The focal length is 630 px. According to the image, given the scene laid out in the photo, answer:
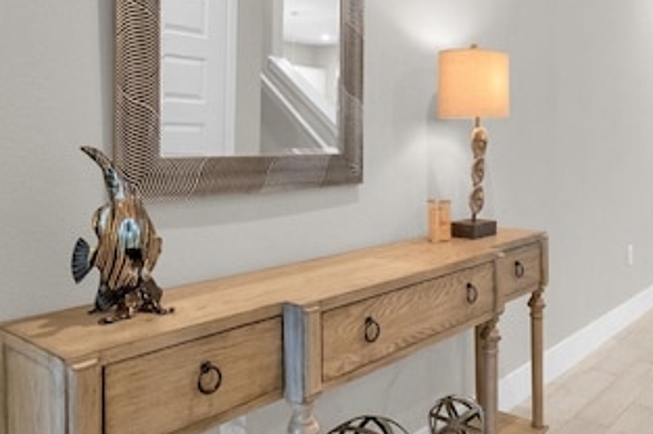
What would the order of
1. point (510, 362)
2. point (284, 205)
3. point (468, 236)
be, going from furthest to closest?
point (510, 362) > point (468, 236) > point (284, 205)

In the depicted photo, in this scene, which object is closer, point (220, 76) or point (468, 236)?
point (220, 76)

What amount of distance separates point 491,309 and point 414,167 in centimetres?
56

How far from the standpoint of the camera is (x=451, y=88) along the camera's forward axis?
1.97 m

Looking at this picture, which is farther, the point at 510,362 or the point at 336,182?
the point at 510,362

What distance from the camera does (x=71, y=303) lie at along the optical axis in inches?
52.7

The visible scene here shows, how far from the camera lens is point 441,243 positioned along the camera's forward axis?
6.60 feet

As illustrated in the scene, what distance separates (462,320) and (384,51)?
2.86ft

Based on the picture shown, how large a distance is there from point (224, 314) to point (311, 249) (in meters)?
0.61

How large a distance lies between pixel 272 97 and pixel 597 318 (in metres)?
2.58

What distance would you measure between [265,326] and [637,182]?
342 cm

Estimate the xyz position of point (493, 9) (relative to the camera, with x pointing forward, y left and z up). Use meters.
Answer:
(2.47, -0.69, 0.86)

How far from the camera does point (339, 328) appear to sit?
4.52ft

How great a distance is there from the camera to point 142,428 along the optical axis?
3.58ft

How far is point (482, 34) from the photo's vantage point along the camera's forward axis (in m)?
2.43

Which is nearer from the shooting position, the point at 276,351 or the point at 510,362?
the point at 276,351

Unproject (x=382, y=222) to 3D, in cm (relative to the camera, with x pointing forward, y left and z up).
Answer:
(204, -19, -1)

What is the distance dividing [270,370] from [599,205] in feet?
8.89

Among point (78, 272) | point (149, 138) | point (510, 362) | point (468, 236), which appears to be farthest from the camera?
point (510, 362)

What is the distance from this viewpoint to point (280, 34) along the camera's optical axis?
5.44 feet

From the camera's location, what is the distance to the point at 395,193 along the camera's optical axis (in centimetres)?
208

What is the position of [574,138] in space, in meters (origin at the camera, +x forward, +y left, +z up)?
(3.11, -1.28, 0.40)

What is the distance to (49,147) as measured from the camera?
1270 mm
